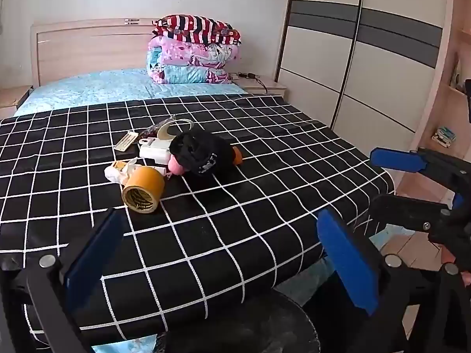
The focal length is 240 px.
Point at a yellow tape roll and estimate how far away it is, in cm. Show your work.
Position in the image: (144, 198)
Edge pixels: (126, 183), (161, 196)
Size in the image = √((161 − 126)² + (196 − 183)²) = 37 px
Real size ≈ 4.6 cm
Distance = focal length × real size / size in the image = 240 × 4.6 / 37 = 29.8 cm
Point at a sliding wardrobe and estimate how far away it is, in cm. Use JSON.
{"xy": [368, 26], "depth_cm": 150.0}
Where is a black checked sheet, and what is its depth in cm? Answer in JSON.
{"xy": [27, 187], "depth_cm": 27.3}
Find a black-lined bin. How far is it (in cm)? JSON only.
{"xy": [266, 341], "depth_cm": 30.8}
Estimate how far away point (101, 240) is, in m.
0.084
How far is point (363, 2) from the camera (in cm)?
147.6
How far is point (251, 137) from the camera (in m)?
0.511
